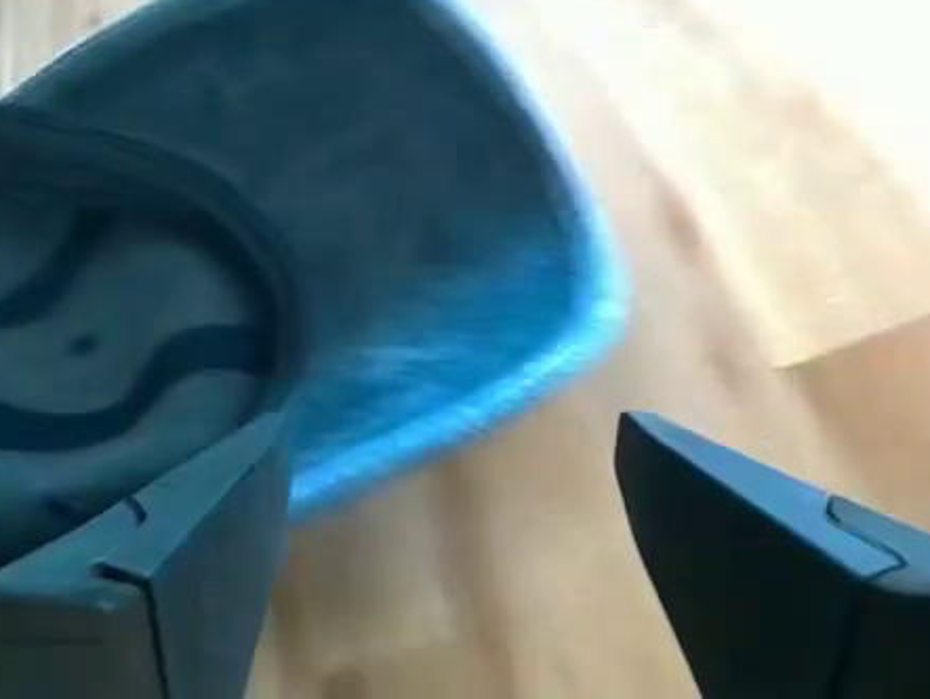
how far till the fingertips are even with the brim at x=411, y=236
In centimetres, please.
8.4 centimetres
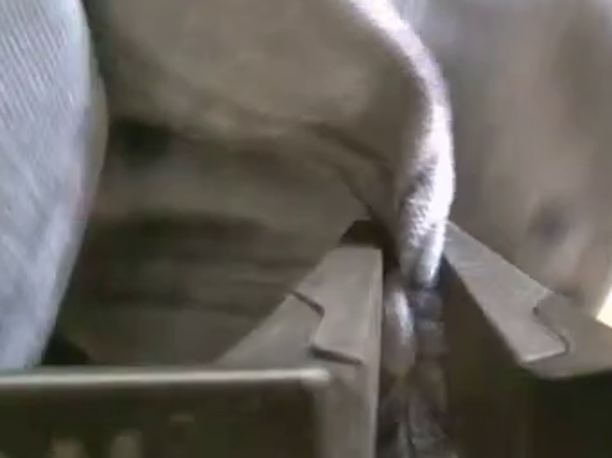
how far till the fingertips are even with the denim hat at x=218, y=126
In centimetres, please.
1.9 centimetres
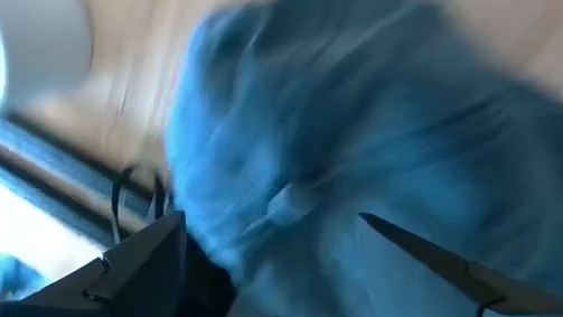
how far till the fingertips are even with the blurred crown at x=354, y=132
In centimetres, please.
10.1 centimetres
